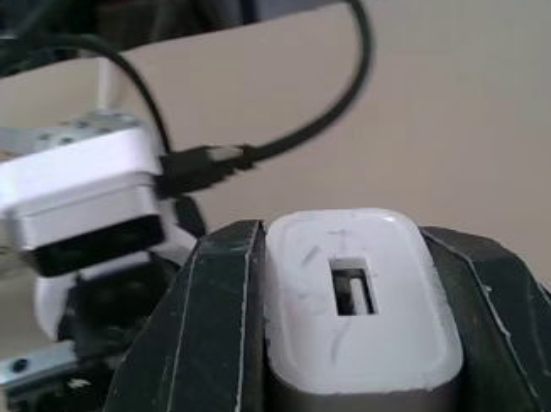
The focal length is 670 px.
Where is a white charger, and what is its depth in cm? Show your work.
Location: (362, 340)
Edge pixels: (273, 388), (456, 385)
Apparent size = sqrt((456 - 273)^2 + (388 - 385)^2) = 183 px
Real size: about 2.0 cm
Distance from the camera = focal length * real size / apparent size = 670 * 2.0 / 183 = 7.3 cm
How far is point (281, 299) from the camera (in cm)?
8.1
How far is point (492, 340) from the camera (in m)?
0.068
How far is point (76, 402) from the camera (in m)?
0.229
